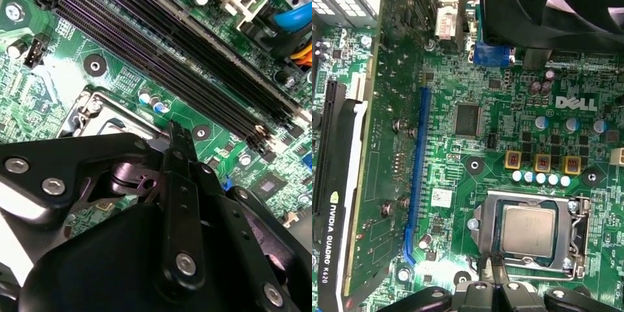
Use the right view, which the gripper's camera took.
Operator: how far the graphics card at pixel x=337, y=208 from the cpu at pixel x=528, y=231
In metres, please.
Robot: 0.108 metres
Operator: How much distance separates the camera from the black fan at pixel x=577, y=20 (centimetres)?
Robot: 10.9 centimetres
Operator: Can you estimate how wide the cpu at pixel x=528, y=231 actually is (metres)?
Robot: 0.032 metres
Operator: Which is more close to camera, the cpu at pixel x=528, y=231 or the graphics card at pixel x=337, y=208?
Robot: The graphics card
